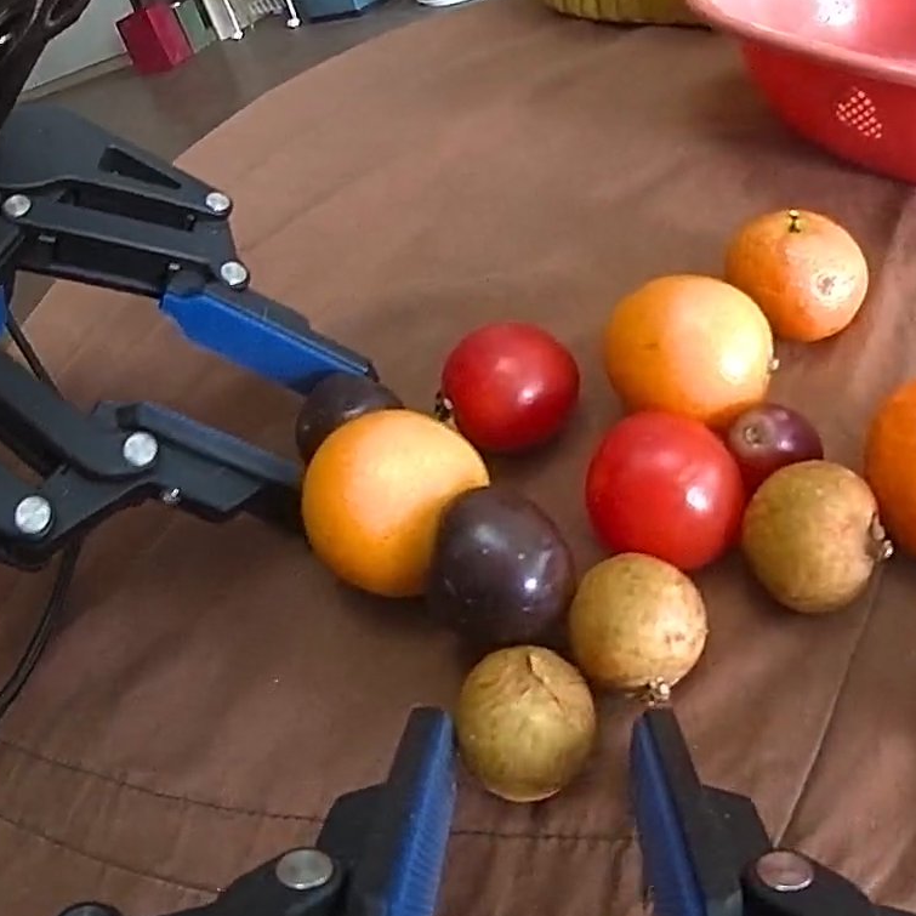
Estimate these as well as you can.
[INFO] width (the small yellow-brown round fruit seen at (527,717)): 25 millimetres
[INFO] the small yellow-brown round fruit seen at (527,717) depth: 118 millimetres
